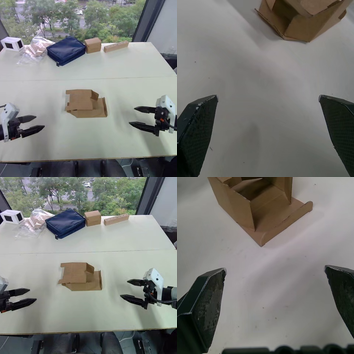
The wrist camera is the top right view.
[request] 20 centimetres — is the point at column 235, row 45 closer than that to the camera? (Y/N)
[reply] Y
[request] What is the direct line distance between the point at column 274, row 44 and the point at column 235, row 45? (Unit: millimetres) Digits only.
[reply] 51
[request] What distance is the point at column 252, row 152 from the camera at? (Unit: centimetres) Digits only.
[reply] 11.0
